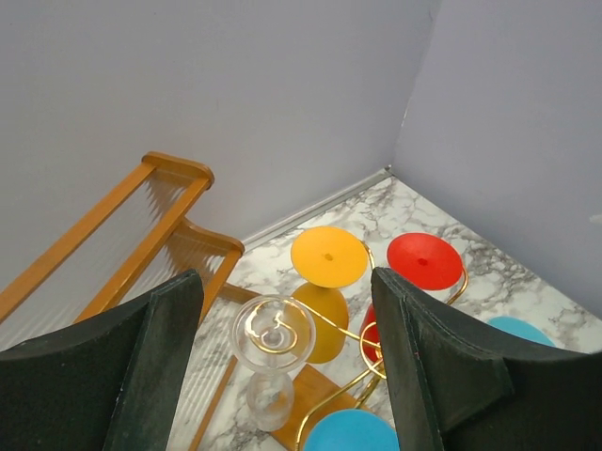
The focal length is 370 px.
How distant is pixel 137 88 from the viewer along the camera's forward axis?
0.487m

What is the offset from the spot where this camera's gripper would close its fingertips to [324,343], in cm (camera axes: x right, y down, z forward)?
(3.0, 11.3, 28.1)

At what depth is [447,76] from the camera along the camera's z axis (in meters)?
0.836

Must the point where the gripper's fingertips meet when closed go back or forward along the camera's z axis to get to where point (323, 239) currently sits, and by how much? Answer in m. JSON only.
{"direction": "forward", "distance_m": 0.225}

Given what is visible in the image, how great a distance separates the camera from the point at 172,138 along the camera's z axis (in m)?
0.568

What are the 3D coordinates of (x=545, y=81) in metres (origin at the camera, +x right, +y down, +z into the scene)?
(0.455, -0.282, 0.689)

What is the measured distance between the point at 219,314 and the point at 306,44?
1.657 ft

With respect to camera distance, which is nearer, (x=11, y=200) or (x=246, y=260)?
(x=11, y=200)

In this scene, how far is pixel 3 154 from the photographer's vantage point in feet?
1.412

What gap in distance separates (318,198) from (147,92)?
0.517 metres

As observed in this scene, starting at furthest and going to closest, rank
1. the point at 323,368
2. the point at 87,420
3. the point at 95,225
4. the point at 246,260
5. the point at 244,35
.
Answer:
the point at 246,260
the point at 323,368
the point at 244,35
the point at 95,225
the point at 87,420

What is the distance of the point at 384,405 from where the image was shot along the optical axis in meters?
0.600

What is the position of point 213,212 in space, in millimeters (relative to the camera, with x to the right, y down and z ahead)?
(-177, -35, 723)

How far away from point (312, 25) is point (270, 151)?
234mm

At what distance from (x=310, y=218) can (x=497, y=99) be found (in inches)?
18.87

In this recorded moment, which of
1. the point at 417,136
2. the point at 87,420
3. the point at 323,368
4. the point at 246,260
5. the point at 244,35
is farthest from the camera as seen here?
the point at 417,136

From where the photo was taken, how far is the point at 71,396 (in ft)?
0.212

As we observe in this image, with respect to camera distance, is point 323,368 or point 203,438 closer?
point 203,438

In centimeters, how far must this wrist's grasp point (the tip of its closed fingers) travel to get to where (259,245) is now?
67.8

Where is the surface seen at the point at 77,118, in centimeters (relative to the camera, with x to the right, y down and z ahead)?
(-28.6, -14.1, 46.1)

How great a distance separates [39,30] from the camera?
38.5 centimetres

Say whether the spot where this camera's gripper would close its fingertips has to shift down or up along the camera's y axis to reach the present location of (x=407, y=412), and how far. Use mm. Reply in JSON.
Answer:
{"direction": "down", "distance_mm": 33}

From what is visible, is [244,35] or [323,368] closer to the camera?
[244,35]

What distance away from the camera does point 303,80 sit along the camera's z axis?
0.667 meters

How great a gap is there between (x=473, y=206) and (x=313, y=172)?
416 millimetres

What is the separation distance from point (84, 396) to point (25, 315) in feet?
1.276

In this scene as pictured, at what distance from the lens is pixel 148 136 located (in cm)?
53.8
